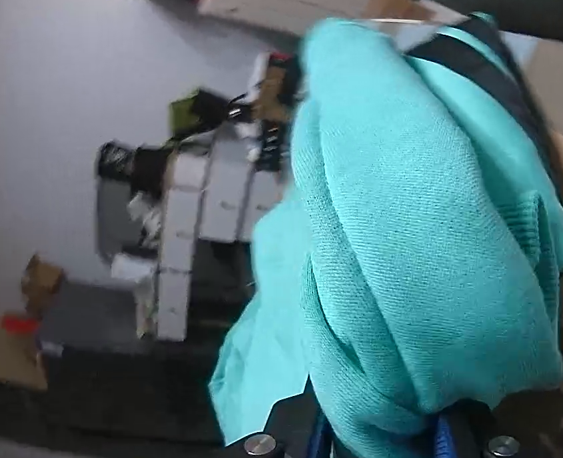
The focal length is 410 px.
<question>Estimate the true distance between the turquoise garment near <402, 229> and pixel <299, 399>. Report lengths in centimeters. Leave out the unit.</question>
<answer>4.9</answer>
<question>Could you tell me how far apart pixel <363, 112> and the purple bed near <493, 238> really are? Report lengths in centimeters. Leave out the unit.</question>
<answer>no purple bed visible</answer>
